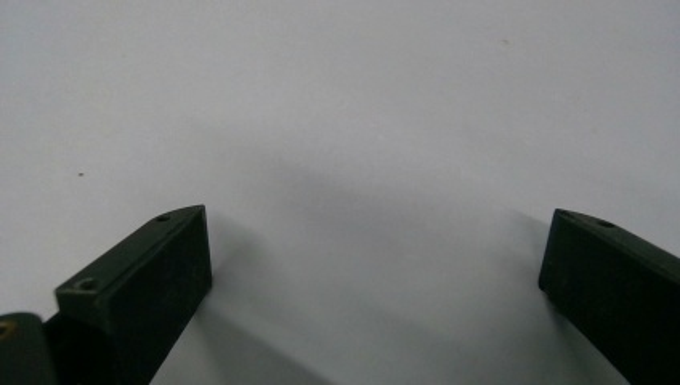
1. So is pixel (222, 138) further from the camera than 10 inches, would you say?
no
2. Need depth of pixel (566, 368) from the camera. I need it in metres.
About 0.087 metres.
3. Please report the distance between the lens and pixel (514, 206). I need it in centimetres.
I'd say 10.8 centimetres.
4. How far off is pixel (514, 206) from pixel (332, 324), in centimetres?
Close to 6.6 centimetres.
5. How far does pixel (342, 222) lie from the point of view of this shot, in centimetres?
It's about 10.5 centimetres away.
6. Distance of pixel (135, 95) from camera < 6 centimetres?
no
